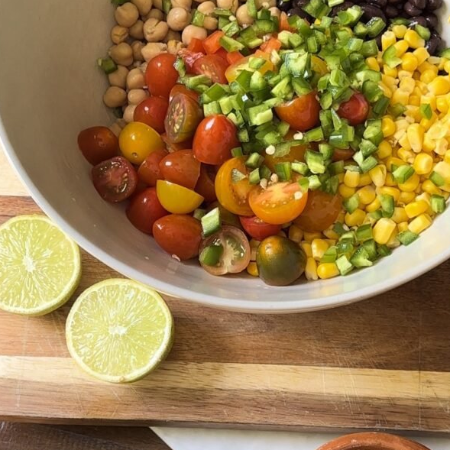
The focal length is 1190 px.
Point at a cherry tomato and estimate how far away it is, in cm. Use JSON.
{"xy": [278, 202], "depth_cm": 56.8}
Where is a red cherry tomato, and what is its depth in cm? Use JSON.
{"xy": [215, 140], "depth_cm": 57.8}
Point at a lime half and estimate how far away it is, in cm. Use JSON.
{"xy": [119, 330], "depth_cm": 57.7}
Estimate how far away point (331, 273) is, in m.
0.573
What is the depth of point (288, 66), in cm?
58.9
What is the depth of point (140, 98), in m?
0.626
